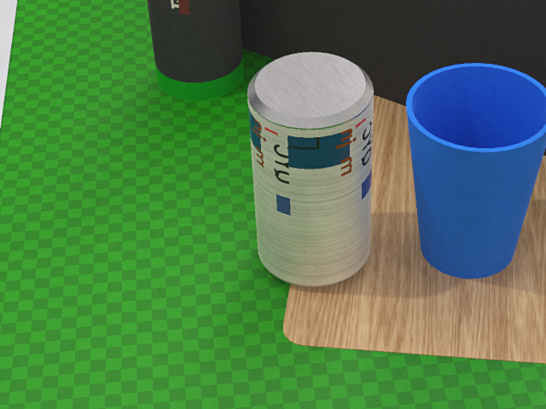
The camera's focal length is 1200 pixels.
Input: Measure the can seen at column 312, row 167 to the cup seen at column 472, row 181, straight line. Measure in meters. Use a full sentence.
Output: In the real scene, the can seen at column 312, row 167 and the cup seen at column 472, row 181 are separated by 0.084 m, point to point.
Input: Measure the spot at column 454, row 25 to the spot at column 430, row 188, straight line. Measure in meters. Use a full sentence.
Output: In the real scene, the spot at column 454, row 25 and the spot at column 430, row 188 are separated by 0.145 m, point to point.
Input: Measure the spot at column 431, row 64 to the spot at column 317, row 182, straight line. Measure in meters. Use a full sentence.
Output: In the real scene, the spot at column 431, row 64 and the spot at column 317, row 182 are separated by 0.185 m, point to point.
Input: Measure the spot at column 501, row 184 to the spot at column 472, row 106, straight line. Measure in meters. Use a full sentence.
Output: In the real scene, the spot at column 501, row 184 and the spot at column 472, row 106 are separated by 0.069 m, point to point.
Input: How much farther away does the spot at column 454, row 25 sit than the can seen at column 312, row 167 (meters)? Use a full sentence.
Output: Behind the can seen at column 312, row 167, at a greater camera distance, sits the spot at column 454, row 25, by 0.125 m.
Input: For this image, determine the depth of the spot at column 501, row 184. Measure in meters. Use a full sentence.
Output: The distance from the camera to the spot at column 501, row 184 is 0.628 m.
